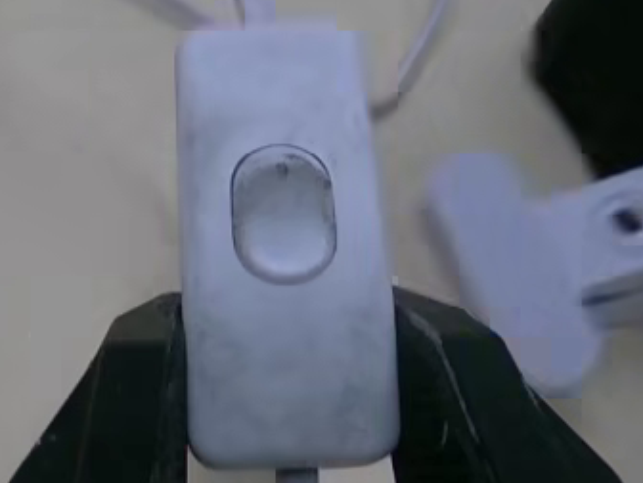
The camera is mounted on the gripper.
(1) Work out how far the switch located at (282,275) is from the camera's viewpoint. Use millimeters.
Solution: 85 millimeters
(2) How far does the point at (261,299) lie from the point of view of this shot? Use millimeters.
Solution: 84 millimeters
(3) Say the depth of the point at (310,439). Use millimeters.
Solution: 81 millimeters
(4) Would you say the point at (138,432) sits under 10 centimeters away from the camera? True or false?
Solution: true
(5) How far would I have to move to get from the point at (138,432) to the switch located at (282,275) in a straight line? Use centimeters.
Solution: 2.6 centimeters
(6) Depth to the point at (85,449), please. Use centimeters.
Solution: 6.5 centimeters
